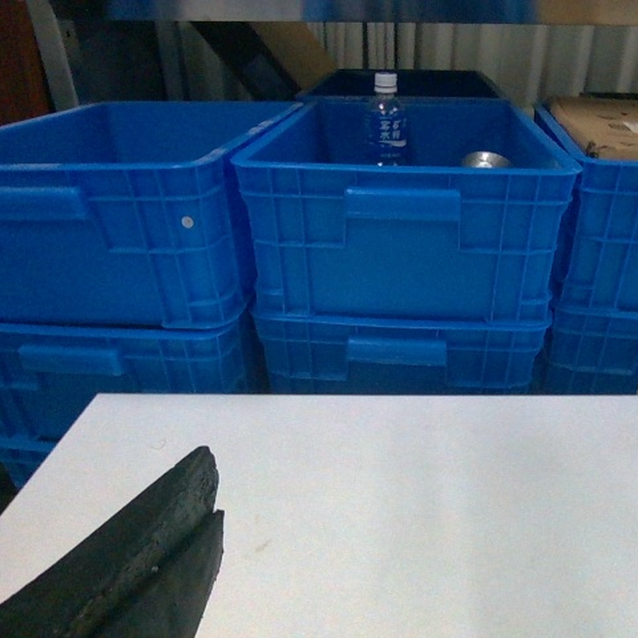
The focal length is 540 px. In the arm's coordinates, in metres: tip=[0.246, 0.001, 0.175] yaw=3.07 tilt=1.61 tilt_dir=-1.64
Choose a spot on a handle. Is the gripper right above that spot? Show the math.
Handle: pixel (362, 348)
Spot straight below the gripper: below the image
Error right in the image ≈ -0.040 m
Error up in the image ≈ 0.397 m
Image right, in the arm's axes = (cos(yaw), sin(yaw)) = (cos(3.07), sin(3.07)) = (-0.997, 0.072)
Image up, in the arm's axes = (-sin(yaw), cos(yaw)) = (-0.072, -0.997)
Move = error right × image right + error up × image up = -0.040 × (-0.997, 0.072) + 0.397 × (-0.072, -0.997) = (0.011, -0.399) m
Goal = tip + move = (0.246, 0.001) + (0.011, -0.399) = (0.257, -0.398) m
Distance to move = √(0.011² + (-0.399)²) = 0.399 m
Lined up (within 0.02 m)? 0.399 ≥ 0.02, so no
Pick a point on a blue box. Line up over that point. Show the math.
Blue box: pixel (436, 239)
Spot straight below the gripper: below the image
Error right in the image ≈ 0.033 m
Error up in the image ≈ 0.403 m
Image right, in the arm's axes = (cos(yaw), sin(yaw)) = (cos(3.07), sin(3.07)) = (-0.997, 0.072)
Image up, in the arm's axes = (-sin(yaw), cos(yaw)) = (-0.072, -0.997)
Move = error right × image right + error up × image up = 0.033 × (-0.997, 0.072) + 0.403 × (-0.072, -0.997) = (-0.062, -0.399) m
Goal = tip + move = (0.246, 0.001) + (-0.062, -0.399) = (0.184, -0.398) m
Distance to move = √((-0.062)² + (-0.399)²) = 0.404 m
Lined up to begin with (within 0.02 m)? 0.404 ≥ 0.02, so no
